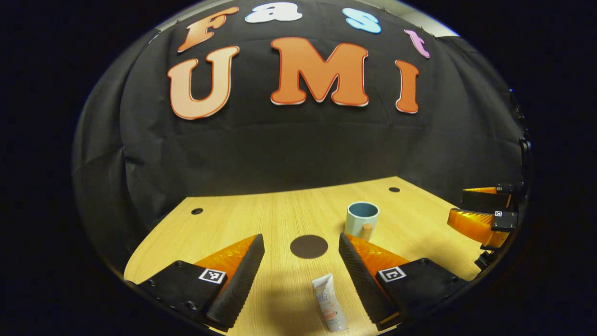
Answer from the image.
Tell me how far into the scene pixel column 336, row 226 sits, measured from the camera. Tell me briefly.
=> Roughly 13.7 in from the viewpoint.
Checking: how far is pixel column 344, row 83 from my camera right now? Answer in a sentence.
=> Pixel column 344, row 83 sits about 18.6 in away.
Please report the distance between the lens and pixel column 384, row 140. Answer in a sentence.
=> It's 22.8 in away.
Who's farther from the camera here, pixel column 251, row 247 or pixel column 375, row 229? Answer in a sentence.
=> That would be pixel column 375, row 229.
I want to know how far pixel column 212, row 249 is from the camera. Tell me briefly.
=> Looks like 10.2 in.
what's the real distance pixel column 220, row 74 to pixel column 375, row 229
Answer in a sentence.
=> They're about 27.3 in apart.
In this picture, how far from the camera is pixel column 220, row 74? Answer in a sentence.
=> Pixel column 220, row 74 sits about 14.8 in away.
